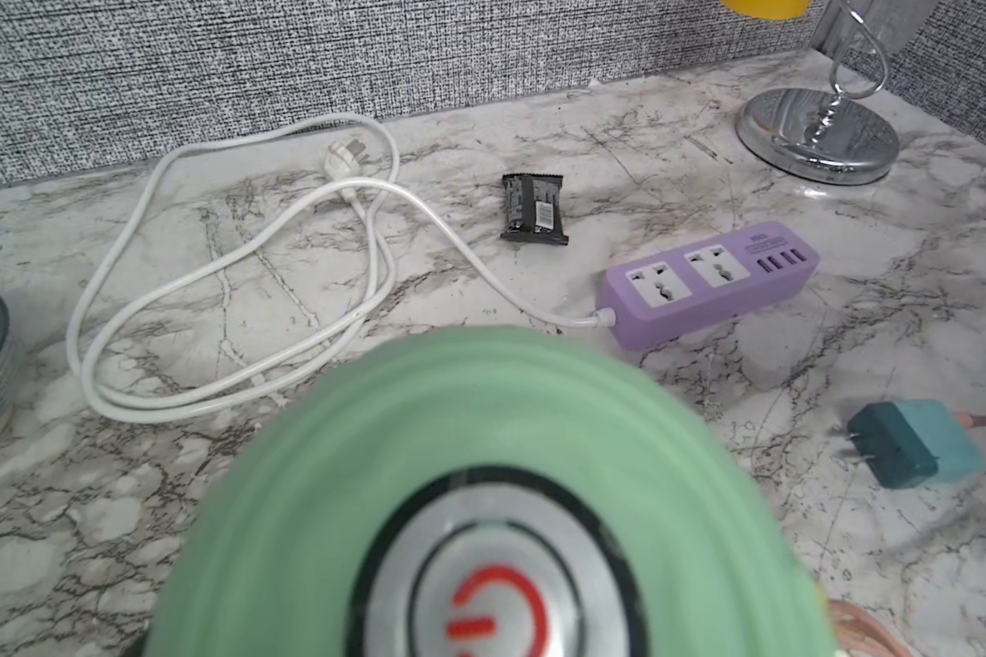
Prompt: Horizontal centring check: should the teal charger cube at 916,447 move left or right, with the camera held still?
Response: left

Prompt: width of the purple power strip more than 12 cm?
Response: nope

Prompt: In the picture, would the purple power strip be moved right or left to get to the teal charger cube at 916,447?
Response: right

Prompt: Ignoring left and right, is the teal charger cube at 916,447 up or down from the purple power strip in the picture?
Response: down

